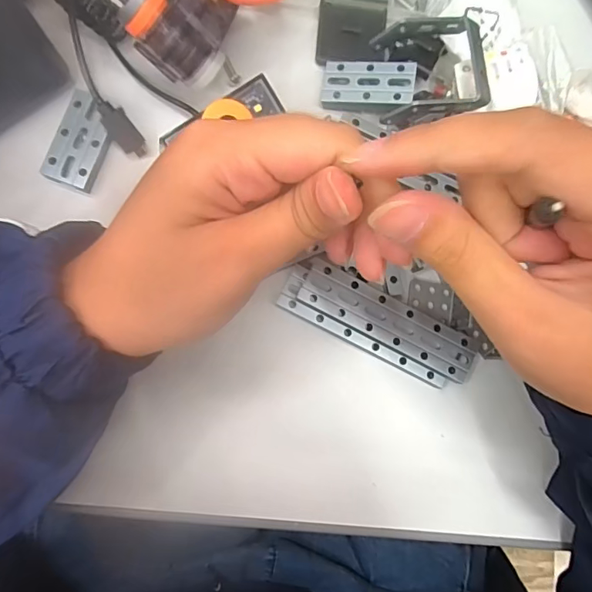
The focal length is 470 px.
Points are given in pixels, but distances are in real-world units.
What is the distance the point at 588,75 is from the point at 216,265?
26.5cm

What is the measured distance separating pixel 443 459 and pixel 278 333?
10.8 cm

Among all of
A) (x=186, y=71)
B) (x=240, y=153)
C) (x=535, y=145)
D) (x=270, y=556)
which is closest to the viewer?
(x=535, y=145)

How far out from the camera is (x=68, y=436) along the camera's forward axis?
0.17 metres

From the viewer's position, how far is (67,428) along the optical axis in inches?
6.58

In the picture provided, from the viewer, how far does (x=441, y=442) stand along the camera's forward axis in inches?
9.66

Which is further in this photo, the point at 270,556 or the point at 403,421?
the point at 270,556

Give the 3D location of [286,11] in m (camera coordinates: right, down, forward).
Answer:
(-0.005, -0.160, 0.263)

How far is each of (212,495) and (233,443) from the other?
0.084 ft

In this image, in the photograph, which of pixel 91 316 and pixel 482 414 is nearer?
pixel 91 316

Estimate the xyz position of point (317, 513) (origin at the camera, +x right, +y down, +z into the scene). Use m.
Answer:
(0.011, 0.109, 0.235)

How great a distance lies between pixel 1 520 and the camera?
175 mm

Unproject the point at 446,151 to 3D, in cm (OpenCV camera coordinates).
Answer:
(3.7, -3.6, 11.6)

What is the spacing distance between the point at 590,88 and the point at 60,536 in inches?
18.77

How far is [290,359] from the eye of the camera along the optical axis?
244 mm

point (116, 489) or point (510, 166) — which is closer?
point (510, 166)

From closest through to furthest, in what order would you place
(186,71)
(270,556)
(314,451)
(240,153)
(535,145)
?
(535,145) → (240,153) → (186,71) → (314,451) → (270,556)

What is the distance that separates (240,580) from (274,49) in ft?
1.22

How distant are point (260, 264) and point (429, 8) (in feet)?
0.62

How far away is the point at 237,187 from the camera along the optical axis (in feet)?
0.46

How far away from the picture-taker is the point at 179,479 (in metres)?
0.23

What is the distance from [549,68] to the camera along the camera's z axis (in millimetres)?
243

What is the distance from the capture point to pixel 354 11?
0.858ft
